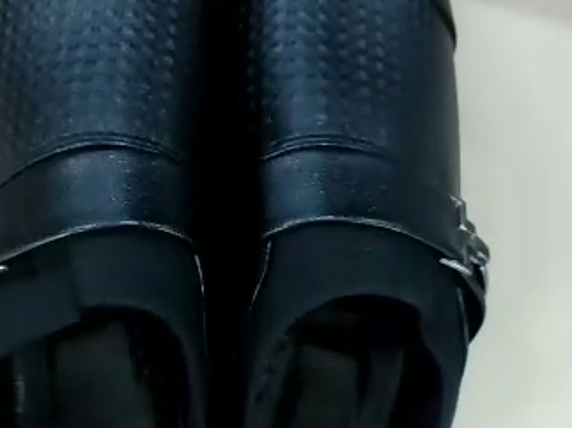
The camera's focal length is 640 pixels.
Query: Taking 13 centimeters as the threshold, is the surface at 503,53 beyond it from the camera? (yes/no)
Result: Yes.
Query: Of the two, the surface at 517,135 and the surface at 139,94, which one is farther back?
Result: The surface at 517,135, I'd say.
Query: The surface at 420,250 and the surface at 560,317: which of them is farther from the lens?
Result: The surface at 560,317 is the farther one.
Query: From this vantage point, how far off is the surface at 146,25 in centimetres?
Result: About 17.0 centimeters from the camera.
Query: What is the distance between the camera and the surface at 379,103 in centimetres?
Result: Roughly 17.7 centimeters from the viewpoint.
